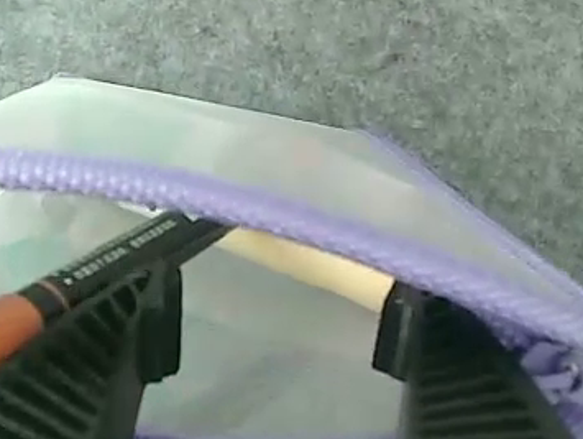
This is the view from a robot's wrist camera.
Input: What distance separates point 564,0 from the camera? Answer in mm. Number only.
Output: 310
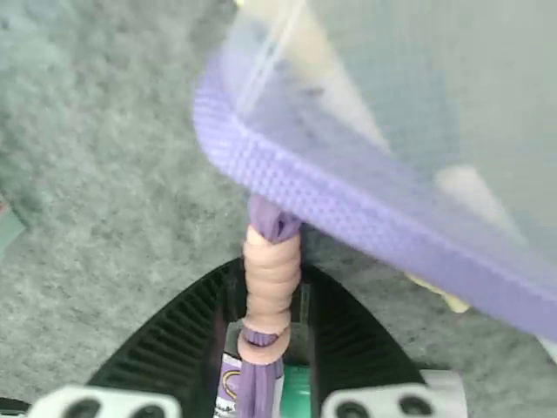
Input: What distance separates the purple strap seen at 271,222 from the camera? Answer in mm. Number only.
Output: 101
